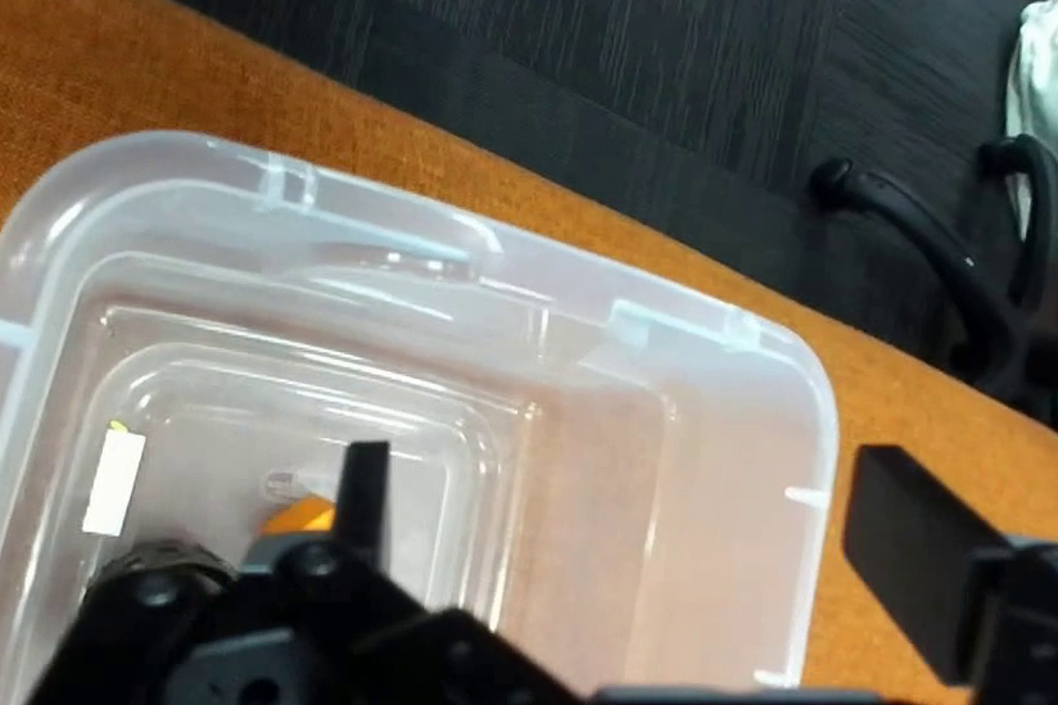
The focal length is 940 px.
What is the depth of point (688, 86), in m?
1.22
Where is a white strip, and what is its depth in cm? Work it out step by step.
Location: (116, 486)
Endpoints: (100, 534), (127, 431)
Size in pixels = √((127 − 100)² + (534 − 431)²) = 106 px
Physical size ≈ 3.8 cm
Depth = focal length × physical size / size in pixels = 940 × 3.8 / 106 = 33.7 cm
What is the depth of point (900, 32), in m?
1.41
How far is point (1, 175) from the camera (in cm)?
32.6
